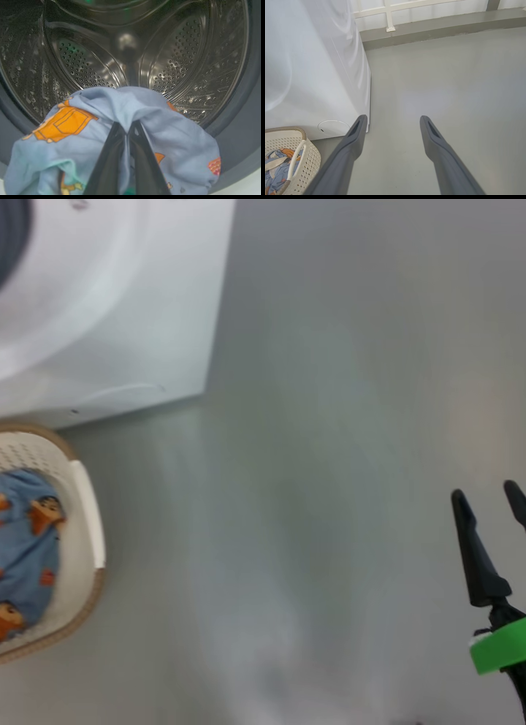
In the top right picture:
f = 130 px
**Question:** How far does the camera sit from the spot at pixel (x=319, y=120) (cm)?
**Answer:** 40.3 centimetres

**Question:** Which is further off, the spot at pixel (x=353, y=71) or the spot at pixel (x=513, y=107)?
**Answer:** The spot at pixel (x=513, y=107)

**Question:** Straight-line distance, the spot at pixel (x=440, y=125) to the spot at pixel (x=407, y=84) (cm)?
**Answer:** 27.3 centimetres

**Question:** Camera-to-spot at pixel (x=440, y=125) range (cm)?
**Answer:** 49.4 centimetres

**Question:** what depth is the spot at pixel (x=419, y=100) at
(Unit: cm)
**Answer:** 59.3 centimetres

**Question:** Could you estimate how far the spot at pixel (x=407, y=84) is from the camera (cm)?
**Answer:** 68.3 centimetres

